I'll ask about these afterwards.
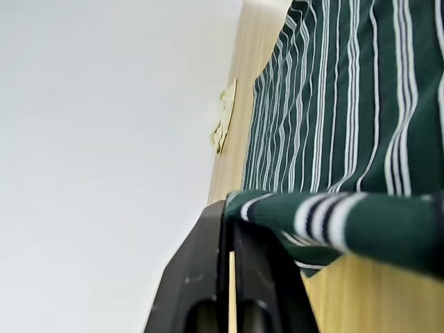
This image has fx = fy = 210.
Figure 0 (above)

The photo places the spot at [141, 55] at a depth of 26.4 inches.
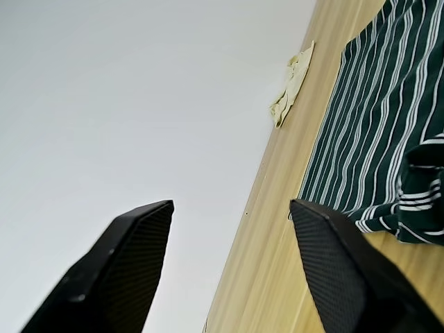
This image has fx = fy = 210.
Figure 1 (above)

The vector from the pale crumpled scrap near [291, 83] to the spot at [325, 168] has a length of 15.6 inches.
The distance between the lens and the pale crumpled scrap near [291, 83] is 23.2 inches.
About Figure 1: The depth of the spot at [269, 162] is 22.7 inches.
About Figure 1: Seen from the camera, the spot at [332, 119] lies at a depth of 12.5 inches.
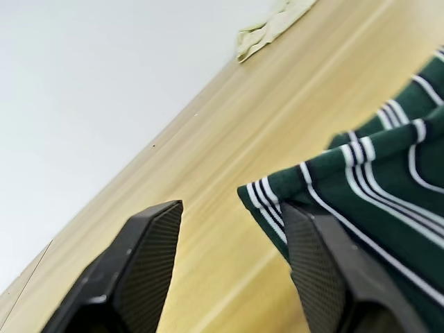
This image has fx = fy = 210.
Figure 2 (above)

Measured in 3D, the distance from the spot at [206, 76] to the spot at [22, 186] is 21.6 inches.
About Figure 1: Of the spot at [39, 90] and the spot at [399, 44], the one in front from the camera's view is the spot at [399, 44].
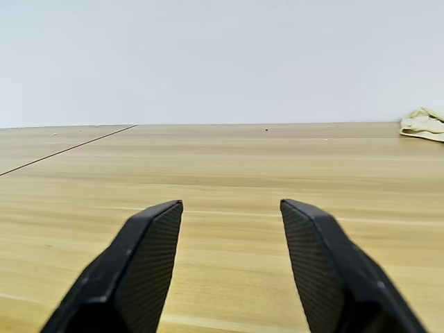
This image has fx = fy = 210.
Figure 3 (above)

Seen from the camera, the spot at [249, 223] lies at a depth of 8.9 inches.
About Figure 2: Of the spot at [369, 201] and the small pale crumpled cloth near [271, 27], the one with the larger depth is the small pale crumpled cloth near [271, 27].
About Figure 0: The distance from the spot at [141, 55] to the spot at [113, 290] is 27.7 inches.
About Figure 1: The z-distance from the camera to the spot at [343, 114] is 11.5 inches.
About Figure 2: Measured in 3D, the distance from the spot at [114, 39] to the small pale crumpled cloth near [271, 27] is 14.2 inches.
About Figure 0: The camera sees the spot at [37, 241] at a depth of 20.9 inches.
